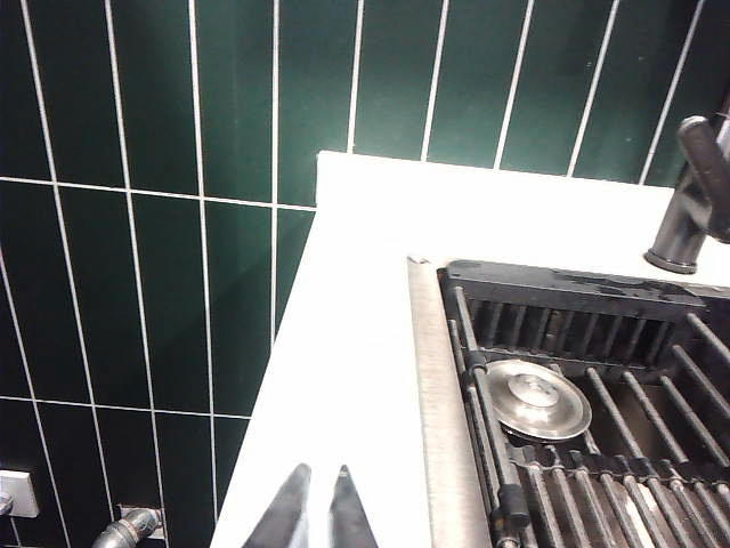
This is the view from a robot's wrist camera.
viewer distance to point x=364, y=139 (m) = 0.526
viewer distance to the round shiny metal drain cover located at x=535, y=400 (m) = 0.375
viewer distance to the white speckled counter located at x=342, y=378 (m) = 0.296
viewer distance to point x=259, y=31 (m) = 0.480
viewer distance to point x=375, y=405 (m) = 0.278
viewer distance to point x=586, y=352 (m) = 0.450
